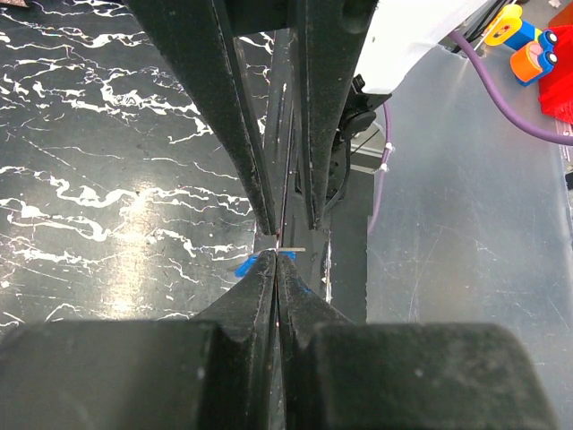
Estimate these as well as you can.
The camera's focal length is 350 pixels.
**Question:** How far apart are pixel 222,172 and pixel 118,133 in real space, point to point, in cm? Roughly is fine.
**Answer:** Approximately 14 cm.

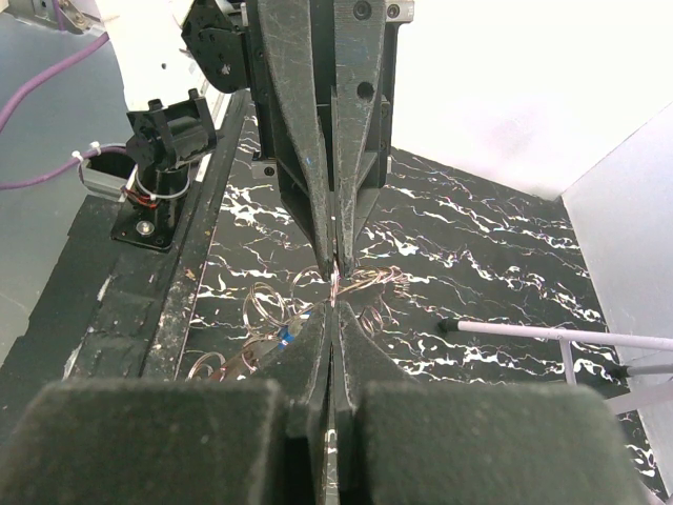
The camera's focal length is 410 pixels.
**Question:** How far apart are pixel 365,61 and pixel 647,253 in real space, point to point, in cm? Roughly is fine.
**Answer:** Approximately 76 cm.

